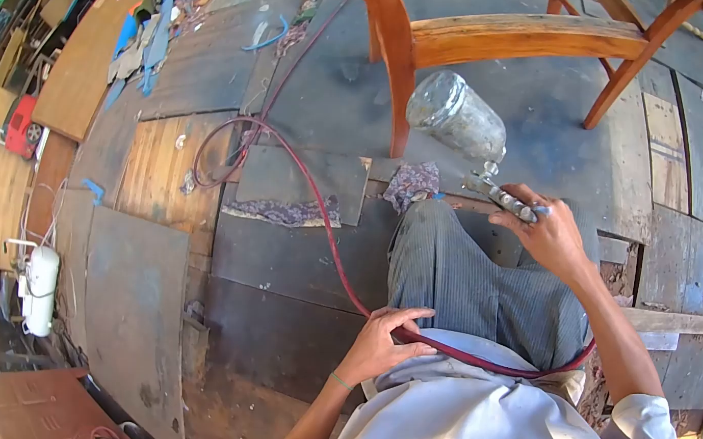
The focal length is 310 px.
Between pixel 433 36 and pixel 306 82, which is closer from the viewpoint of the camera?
pixel 433 36

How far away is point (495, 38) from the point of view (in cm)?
37.4

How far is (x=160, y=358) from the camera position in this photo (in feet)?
2.883

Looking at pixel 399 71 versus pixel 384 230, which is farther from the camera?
pixel 384 230

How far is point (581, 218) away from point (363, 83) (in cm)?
68.8

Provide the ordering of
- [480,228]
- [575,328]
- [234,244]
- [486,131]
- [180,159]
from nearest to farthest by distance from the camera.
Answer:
1. [486,131]
2. [575,328]
3. [480,228]
4. [234,244]
5. [180,159]

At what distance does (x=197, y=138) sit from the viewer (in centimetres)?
104.0

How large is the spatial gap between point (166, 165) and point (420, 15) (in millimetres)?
1101

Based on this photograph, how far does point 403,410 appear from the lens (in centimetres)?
30.8

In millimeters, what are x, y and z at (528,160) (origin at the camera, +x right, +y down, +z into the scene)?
(447, -159, 700)

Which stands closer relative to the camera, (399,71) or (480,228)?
(399,71)

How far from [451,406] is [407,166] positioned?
570 mm

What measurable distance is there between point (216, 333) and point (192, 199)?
1.527 feet

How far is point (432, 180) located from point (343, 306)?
0.389 m

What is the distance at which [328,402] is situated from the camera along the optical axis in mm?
371

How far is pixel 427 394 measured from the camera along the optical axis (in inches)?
13.01

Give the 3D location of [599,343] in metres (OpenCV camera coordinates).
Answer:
(0.297, 0.149, 0.267)

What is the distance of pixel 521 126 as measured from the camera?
28.58 inches

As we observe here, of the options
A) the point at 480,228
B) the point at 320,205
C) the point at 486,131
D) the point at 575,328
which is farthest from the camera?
the point at 320,205

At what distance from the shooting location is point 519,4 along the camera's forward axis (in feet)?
2.700

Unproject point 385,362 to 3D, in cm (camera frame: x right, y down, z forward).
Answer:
(4.4, 19.6, 39.5)

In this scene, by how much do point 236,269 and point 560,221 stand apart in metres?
0.848

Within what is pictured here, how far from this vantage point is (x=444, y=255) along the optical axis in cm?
54.2
